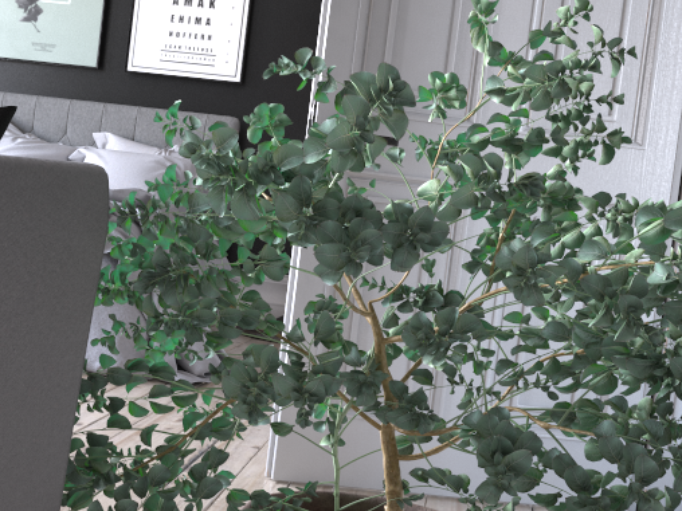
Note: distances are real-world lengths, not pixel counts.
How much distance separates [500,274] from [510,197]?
17cm

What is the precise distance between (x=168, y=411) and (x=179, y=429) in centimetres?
242

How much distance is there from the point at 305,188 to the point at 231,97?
670 centimetres

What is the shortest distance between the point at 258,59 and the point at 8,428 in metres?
6.66

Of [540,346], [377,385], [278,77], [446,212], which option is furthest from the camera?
[278,77]

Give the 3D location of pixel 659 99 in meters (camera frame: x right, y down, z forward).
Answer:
(0.91, -0.45, 3.47)

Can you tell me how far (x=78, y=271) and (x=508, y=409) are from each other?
1.74 ft

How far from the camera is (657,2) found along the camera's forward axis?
346 cm

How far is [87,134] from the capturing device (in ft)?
25.1

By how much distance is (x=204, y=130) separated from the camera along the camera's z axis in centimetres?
759

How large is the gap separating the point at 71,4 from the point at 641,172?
5.25 meters

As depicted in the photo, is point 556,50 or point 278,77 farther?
point 278,77

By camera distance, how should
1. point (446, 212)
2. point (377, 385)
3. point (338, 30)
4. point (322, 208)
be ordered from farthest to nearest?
point (338, 30), point (377, 385), point (446, 212), point (322, 208)

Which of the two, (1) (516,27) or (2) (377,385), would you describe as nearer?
(2) (377,385)

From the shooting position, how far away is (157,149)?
7.46m

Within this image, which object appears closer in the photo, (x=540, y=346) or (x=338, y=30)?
(x=540, y=346)

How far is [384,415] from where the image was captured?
1575 mm

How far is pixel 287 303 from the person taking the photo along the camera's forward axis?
3361 millimetres

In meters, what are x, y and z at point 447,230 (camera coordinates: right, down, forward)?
(0.10, -0.03, 1.17)

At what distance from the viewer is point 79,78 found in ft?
25.7

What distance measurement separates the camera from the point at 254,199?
1.14m

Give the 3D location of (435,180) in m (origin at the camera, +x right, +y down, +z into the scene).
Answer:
(0.10, -0.08, 1.27)

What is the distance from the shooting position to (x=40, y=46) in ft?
25.6
